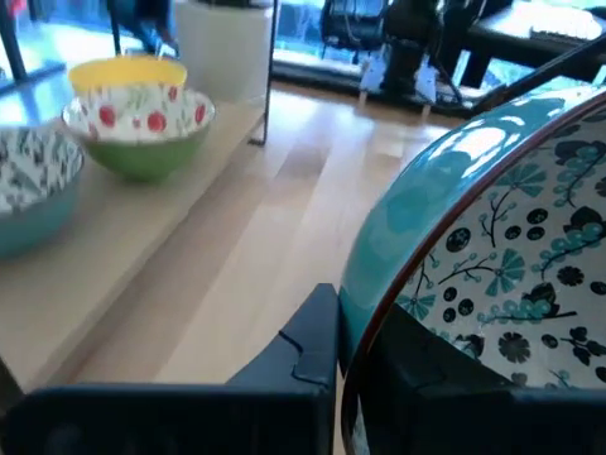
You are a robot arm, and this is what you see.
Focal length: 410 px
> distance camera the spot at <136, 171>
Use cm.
I'd estimate 32.8 centimetres.
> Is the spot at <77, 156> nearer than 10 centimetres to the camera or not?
nope
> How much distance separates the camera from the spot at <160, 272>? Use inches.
Approximately 13.0 inches.
